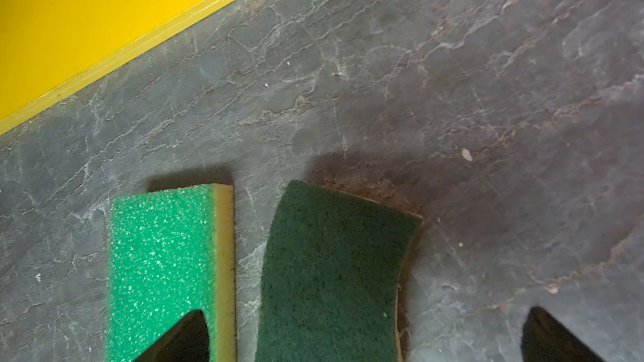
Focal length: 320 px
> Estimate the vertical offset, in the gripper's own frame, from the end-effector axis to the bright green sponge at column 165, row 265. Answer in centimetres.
down 4.3
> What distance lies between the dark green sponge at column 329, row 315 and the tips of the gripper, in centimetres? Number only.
5.0
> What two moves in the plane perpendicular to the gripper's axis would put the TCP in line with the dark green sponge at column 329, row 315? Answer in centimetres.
left 1.2 and down 3.6
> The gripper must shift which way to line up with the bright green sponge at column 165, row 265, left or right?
left
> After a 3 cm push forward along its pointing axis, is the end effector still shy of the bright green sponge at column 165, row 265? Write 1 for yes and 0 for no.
1
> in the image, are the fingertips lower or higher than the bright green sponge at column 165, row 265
lower
